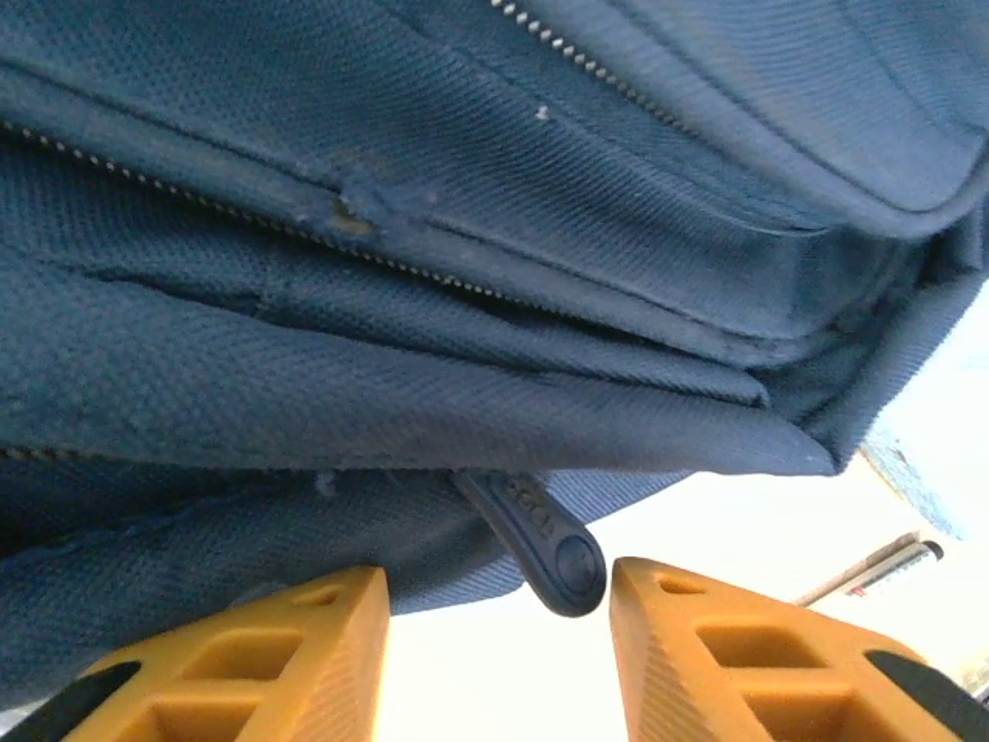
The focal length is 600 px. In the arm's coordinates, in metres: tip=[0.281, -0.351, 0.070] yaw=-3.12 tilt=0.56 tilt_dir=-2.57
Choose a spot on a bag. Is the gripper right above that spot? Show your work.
Bag: at (575, 254)
Spot straight below the gripper: (485, 578)
Error right in the picture ≈ 0.006 m
Error up in the picture ≈ 0.051 m
Picture right, in the arm's axes = (cos(yaw), sin(yaw)) = (cos(-3.12), sin(-3.12)) = (-1.000, -0.022)
Picture up, in the arm's axes = (-sin(yaw), cos(yaw)) = (0.022, -1.000)
Move = error right × picture right + error up × picture up = 0.006 × (-1.000, -0.022) + 0.051 × (0.022, -1.000) = (-0.005, -0.051) m
Target = tip + move = (0.281, -0.351) + (-0.005, -0.051) = (0.276, -0.402) m
Distance to move = √((-0.005)² + (-0.051)²) = 0.051 m
Lined up (within 0.02 m)? 0.051 ≥ 0.02, so no
